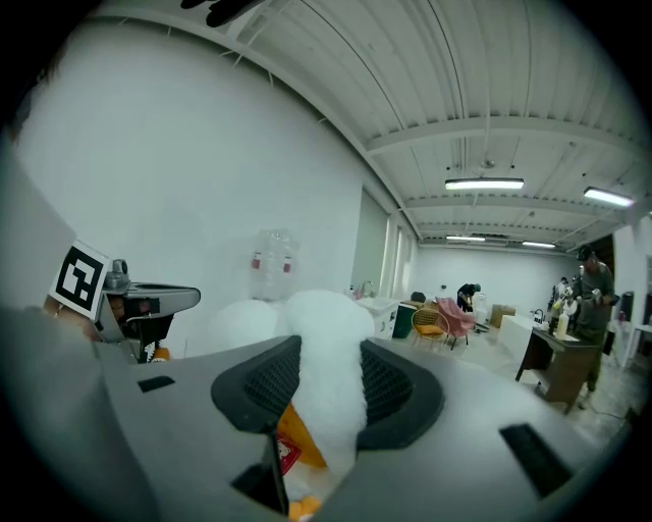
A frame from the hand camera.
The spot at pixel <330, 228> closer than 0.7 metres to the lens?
no
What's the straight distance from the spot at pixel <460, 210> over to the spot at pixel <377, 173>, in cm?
~240.1 centimetres
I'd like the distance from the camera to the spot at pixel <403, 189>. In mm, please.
~2673 millimetres
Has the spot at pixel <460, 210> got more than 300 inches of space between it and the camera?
no
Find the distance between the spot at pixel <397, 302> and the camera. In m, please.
~2.126 metres
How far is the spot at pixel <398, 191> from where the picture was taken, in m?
~2.751 metres
